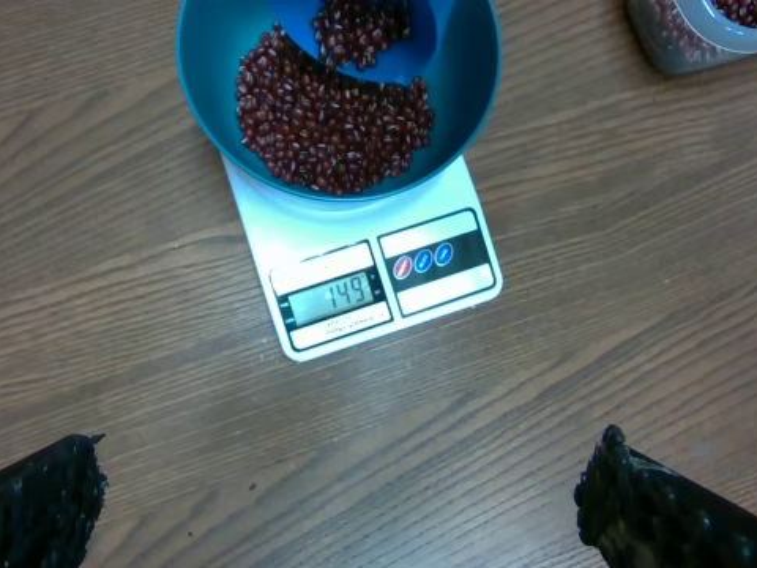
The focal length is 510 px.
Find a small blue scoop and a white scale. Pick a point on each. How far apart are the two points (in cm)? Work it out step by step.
Small blue scoop: pixel (410, 52), depth ≈ 30.8 cm
White scale: pixel (372, 265), depth ≈ 33.6 cm
Offset across the image ≈ 12.9 cm
Depth offset = 33.6 - 30.8 = 2.8 cm
Distance = √(offset across the image² + depth offset²) = √(12.9² + 2.8²) = 13.2 cm
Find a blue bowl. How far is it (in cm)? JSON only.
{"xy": [221, 24], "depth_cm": 29.2}
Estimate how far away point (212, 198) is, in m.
0.354
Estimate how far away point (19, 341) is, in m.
0.335
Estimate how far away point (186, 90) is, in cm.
25.5
